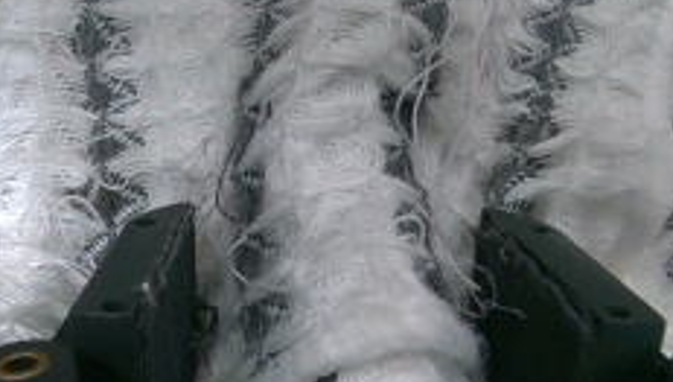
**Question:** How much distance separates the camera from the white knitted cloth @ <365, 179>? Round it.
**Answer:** 0.09m

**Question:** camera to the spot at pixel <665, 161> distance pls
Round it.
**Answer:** 0.11m

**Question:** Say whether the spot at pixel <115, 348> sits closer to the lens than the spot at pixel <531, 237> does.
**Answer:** yes

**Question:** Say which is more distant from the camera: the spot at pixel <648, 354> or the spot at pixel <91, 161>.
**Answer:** the spot at pixel <91, 161>

